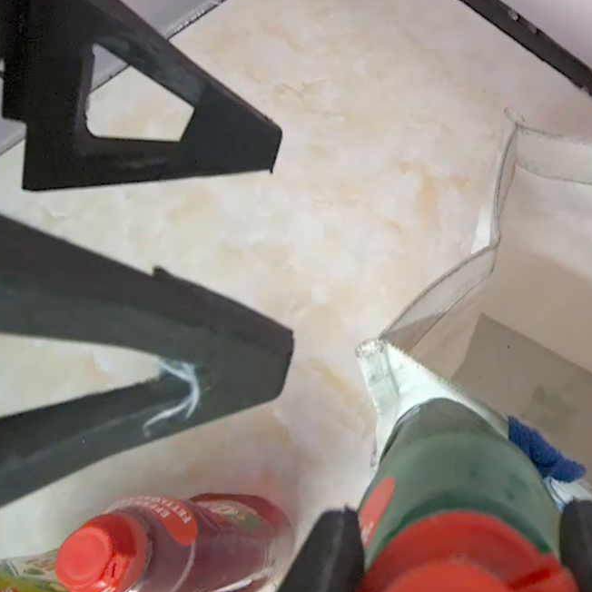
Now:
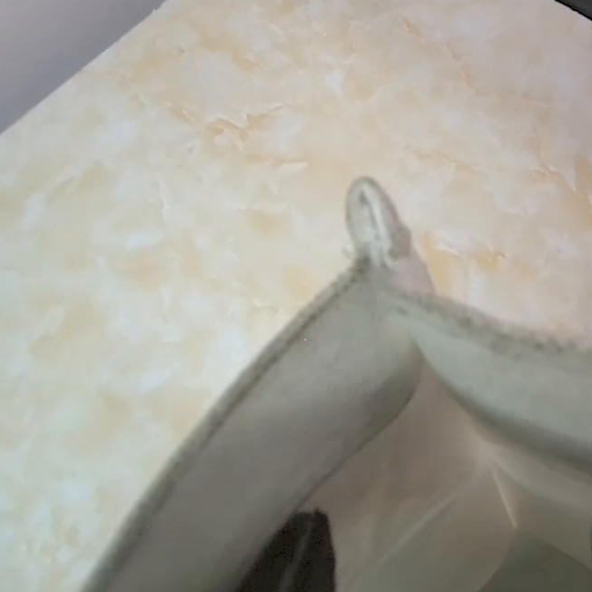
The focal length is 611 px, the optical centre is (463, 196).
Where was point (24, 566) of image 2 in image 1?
hidden
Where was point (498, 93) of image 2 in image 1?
[466, 86]
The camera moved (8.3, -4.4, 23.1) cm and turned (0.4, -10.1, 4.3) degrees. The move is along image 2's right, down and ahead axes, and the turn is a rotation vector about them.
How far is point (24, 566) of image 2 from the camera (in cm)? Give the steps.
In image 1: hidden, so can't triangulate
Depth ~ 29.0 cm
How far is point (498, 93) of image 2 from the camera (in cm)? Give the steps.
In image 1: (466, 86)
Lens distortion: small, but non-square pixels can throw off triangulation
Depth ~ 38.2 cm
